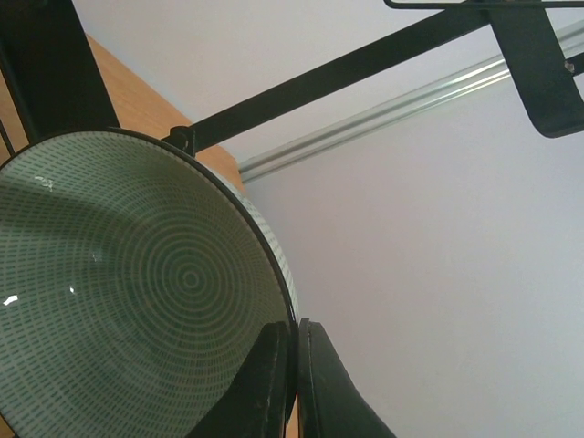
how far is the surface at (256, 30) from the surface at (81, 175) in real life That's roughly 29.3 cm.
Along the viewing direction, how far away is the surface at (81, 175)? Somewhere near 11.2 cm.
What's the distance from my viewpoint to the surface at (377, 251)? Around 55.3 cm.
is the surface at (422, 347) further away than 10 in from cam yes
